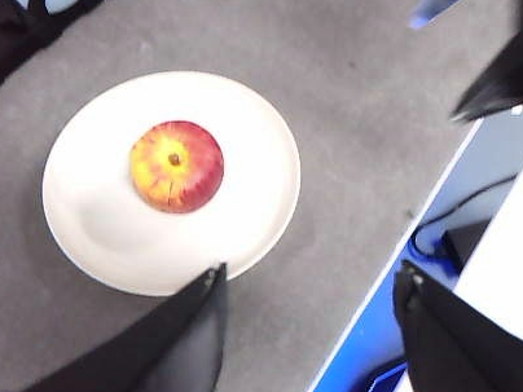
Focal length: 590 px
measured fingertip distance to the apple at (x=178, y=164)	0.342 m
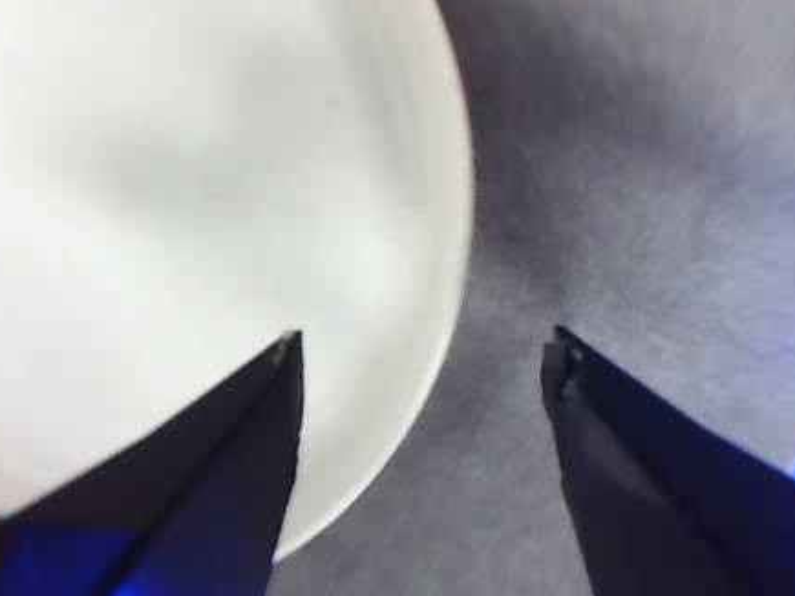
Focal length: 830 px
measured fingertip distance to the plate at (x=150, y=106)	0.099 m
